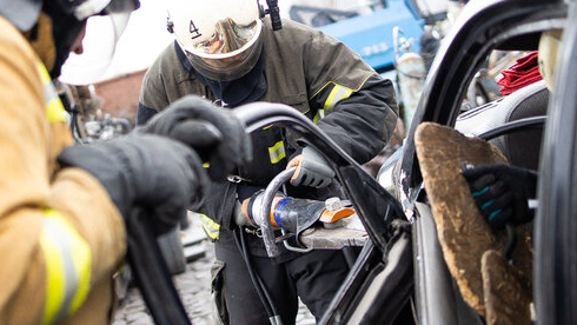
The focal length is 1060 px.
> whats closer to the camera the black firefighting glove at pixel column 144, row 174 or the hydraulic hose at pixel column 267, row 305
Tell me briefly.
The black firefighting glove.
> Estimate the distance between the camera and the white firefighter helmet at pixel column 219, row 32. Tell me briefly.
Depth: 9.4 feet.
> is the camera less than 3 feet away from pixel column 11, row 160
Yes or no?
No.
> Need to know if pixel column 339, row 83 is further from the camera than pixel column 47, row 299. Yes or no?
Yes.
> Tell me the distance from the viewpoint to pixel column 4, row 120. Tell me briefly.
Roughly 4.9 feet.
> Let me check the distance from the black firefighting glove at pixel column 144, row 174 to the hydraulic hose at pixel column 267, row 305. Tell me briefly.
My estimate is 4.3 feet.
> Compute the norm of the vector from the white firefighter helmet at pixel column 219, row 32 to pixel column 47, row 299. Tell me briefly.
roughly 4.9 feet
